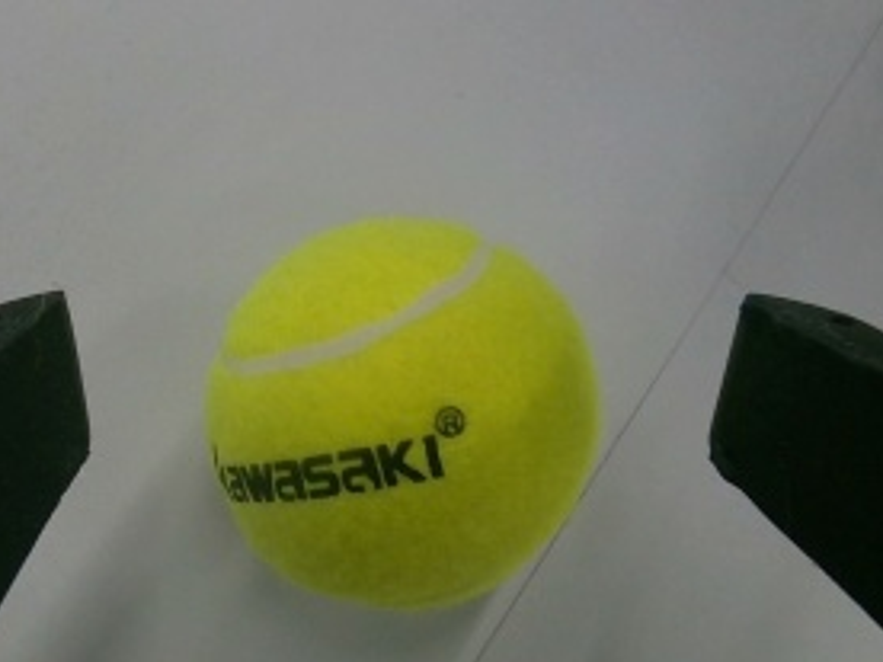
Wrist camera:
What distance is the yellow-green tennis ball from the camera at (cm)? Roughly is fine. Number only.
9
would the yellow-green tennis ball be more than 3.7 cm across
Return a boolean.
True
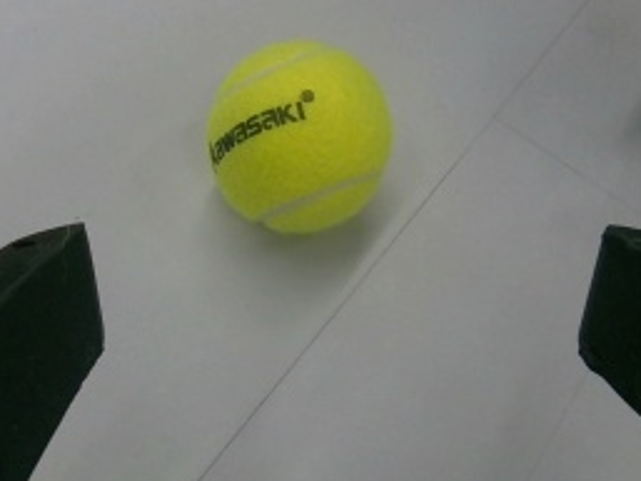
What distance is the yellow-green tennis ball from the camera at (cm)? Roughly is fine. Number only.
17
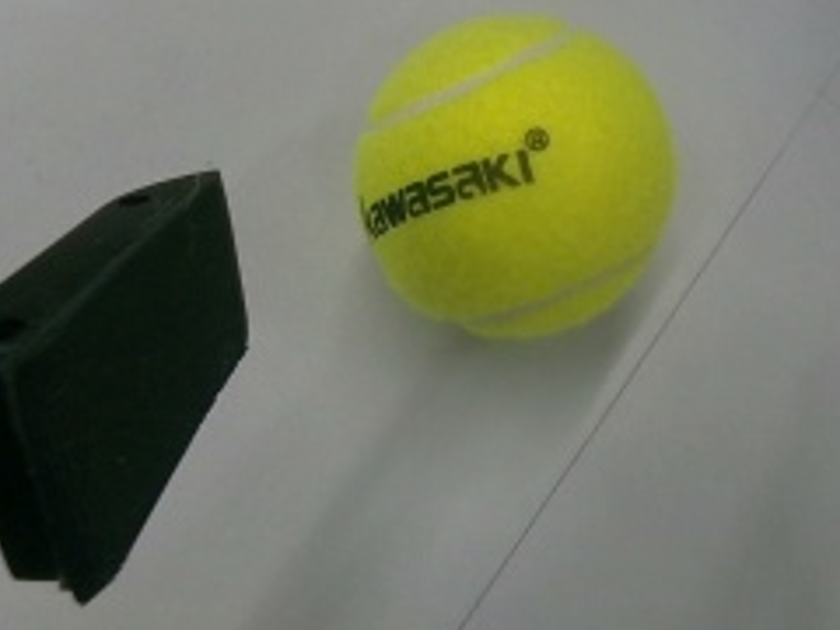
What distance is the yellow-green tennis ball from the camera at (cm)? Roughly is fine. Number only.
13
